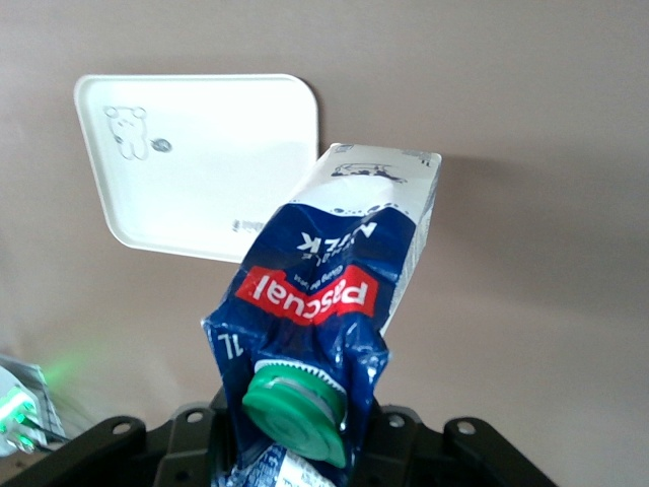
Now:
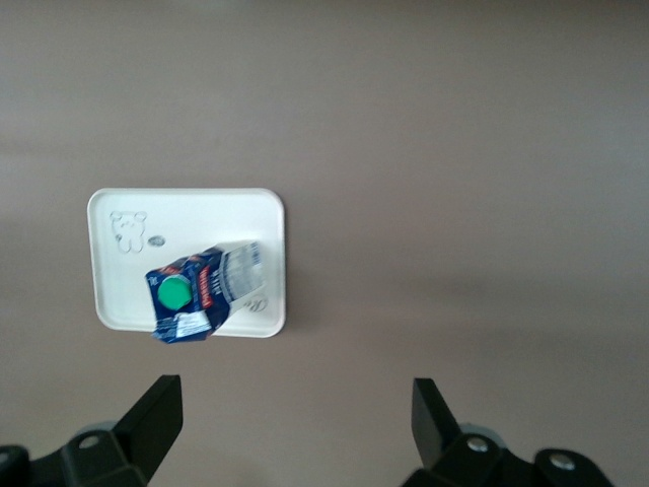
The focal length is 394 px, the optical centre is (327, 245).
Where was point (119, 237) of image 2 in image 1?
[118, 140]
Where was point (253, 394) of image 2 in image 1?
hidden
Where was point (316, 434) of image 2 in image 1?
hidden
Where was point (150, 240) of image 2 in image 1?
[155, 144]
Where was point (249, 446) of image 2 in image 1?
hidden
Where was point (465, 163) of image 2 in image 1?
[625, 23]
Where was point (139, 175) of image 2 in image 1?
[129, 54]
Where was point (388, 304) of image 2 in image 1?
[460, 241]
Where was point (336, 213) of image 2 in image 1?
[395, 110]
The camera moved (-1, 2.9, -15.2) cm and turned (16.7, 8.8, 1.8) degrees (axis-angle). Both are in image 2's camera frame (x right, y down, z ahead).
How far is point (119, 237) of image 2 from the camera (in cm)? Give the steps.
Same point in image 1: (118, 140)
Lens distortion: small
Without the rotation = (118, 140) rotated by (-16.7, -8.8, -1.8) degrees = (40, 261)
Shift in x = 40 - 119 = -79 px
Pixels from centre = 40 - 327 = -287 px
Depth = (focal length * move right - pixels from centre * move ahead) / shift = (394 * (-1) - (-287) * (-15.2)) / (-79) = (-394 - 4362.4) / (-79) = -4756.4 / (-79) = 60.2 cm
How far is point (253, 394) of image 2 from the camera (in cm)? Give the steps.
Same point in image 1: hidden, so can't triangulate
Depth: about 62.0 cm
